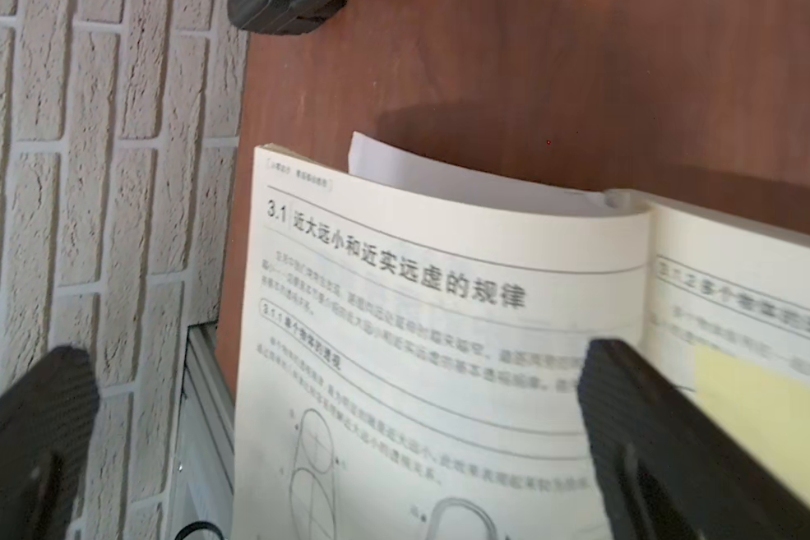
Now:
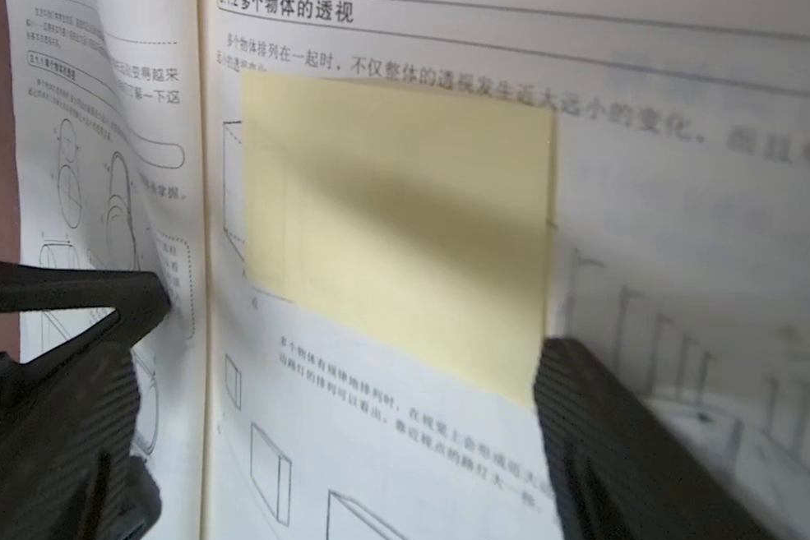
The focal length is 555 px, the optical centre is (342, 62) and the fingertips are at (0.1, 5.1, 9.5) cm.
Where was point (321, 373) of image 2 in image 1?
out of view
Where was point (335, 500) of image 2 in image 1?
out of view
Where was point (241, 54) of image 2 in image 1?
[698, 331]
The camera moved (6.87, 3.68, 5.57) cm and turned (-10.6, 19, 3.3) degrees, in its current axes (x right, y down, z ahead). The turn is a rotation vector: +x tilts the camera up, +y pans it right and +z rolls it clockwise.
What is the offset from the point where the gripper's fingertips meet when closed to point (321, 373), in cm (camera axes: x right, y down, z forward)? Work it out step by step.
In image 1: out of view, so can't triangulate
Depth by eye ~ 14.1 cm
Right of the camera ~ -0.5 cm
Down from the camera ~ 7.4 cm
Offset = (right, down, depth) - fingertips = (-0.5, 7.4, 14.1) - (0.1, 5.1, 9.5) = (-0.6, 2.3, 4.6) cm
Would closing now pinch that exact spot? no
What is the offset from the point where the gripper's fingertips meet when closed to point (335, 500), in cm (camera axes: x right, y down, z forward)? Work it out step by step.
In image 1: out of view, so can't triangulate
Depth by eye ~ 14.2 cm
Right of the camera ~ -0.1 cm
Down from the camera ~ 10.5 cm
Offset = (right, down, depth) - fingertips = (-0.1, 10.5, 14.2) - (0.1, 5.1, 9.5) = (-0.2, 5.4, 4.7) cm
Would closing now pinch that exact spot? no
